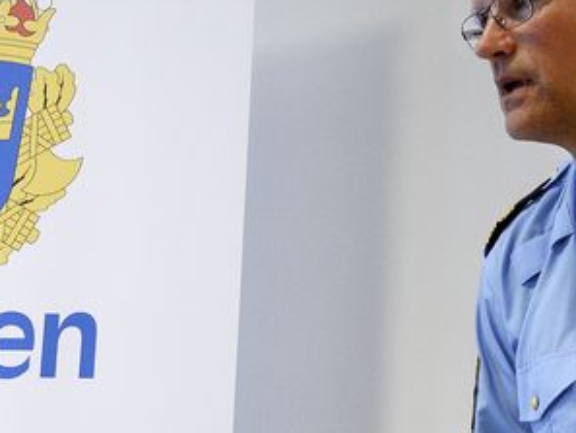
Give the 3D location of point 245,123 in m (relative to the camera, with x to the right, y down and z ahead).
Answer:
(-0.07, -0.15, 2.50)

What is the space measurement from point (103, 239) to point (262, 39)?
671 millimetres

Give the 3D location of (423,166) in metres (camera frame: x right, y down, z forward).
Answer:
(0.25, -0.09, 2.80)

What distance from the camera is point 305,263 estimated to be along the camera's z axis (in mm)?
2834

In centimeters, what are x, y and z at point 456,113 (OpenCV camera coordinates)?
(31, -19, 280)

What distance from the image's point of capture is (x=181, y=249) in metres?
2.46

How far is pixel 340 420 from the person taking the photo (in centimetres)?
274

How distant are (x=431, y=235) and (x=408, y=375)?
25 centimetres

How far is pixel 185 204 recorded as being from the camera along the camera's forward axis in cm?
248

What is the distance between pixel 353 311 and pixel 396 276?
0.33 feet

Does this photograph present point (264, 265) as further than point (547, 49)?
Yes

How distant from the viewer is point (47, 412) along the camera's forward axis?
2432 mm

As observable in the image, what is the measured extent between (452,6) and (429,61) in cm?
11

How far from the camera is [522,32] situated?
183cm

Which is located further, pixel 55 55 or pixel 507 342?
pixel 55 55

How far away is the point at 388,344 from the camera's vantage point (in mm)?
2740

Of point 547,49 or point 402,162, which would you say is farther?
point 402,162

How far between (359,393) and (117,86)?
69 cm

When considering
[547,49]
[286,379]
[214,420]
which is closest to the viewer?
[547,49]

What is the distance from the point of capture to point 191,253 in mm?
2457

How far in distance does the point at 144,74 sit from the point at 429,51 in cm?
57

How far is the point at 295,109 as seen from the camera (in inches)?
115

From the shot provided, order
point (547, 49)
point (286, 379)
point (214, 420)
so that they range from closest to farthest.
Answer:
point (547, 49) → point (214, 420) → point (286, 379)
